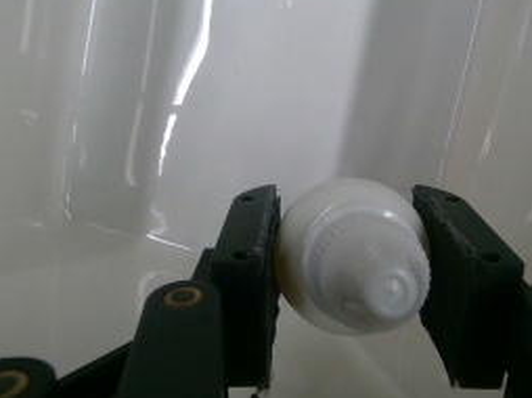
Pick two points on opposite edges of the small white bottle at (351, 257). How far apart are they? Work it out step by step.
Real size ≈ 3.1 cm
Endpoints: (351, 179), (351, 334)
Apparent size = 334 - 179 = 155 px
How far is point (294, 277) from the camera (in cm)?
9.0
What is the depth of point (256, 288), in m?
0.077
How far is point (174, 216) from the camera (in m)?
0.189
